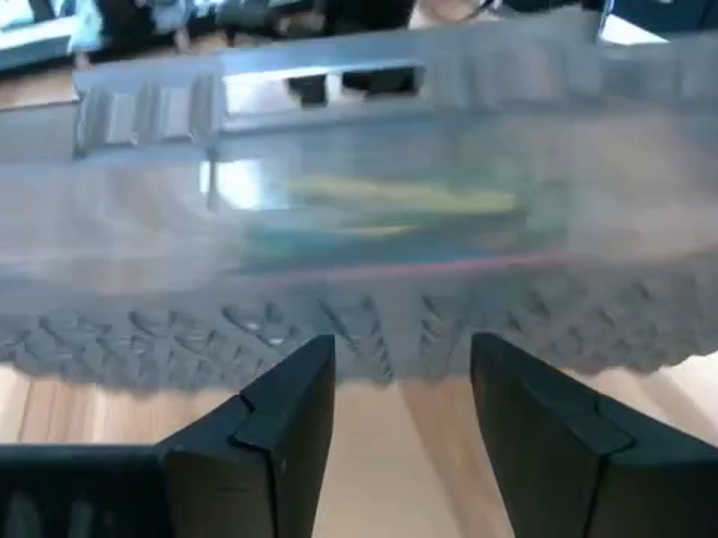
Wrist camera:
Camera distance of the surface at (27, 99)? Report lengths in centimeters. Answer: 48.2 cm.
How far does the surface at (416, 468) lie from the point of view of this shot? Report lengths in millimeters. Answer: 180 mm.
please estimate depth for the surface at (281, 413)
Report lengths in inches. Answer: 2.7 in.
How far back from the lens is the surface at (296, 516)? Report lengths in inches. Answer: 2.8 in.
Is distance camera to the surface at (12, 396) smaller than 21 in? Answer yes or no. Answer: Yes.
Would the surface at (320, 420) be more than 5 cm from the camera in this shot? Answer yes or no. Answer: Yes.
